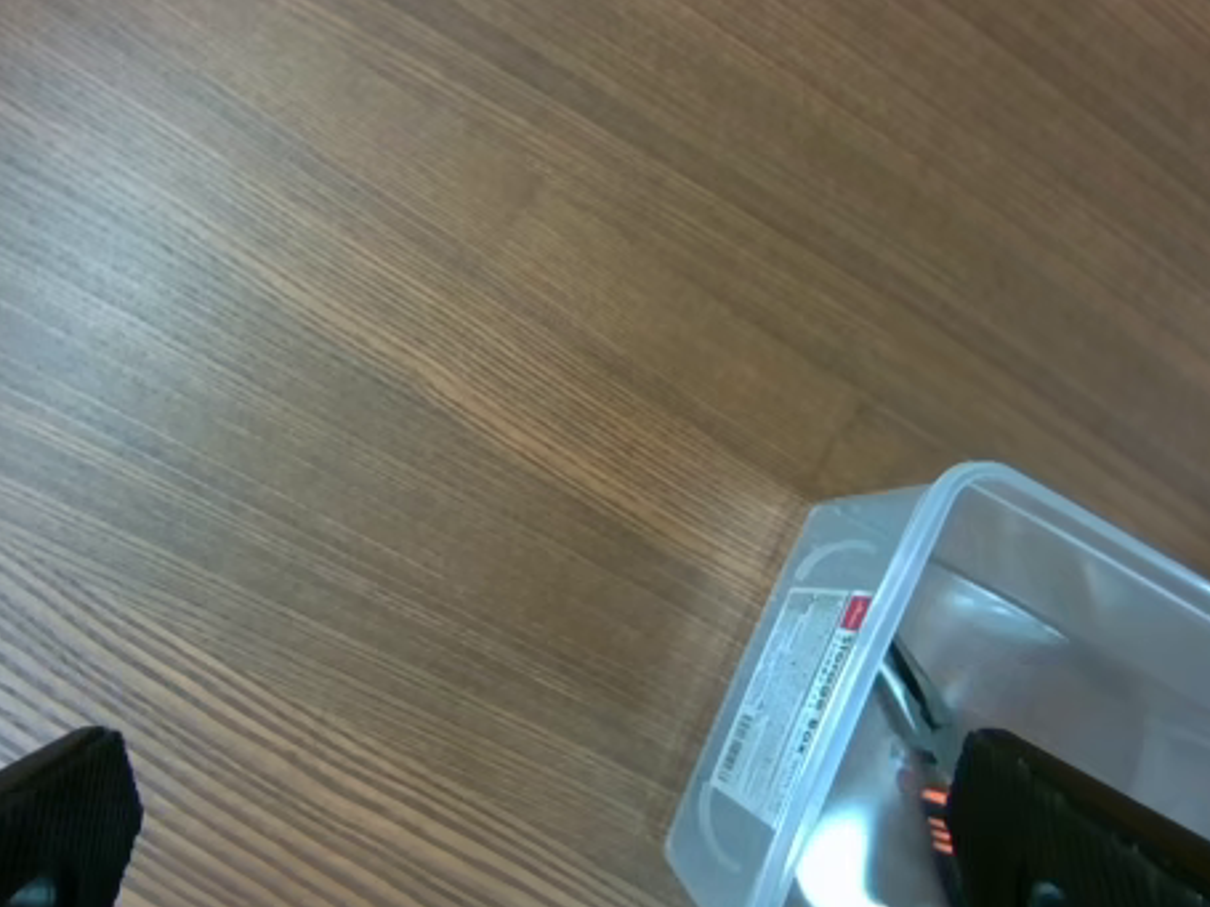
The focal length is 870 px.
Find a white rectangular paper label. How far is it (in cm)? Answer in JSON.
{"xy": [823, 613], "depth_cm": 30.1}
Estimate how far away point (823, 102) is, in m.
0.379
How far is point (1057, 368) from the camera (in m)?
0.397
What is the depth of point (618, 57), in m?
0.359
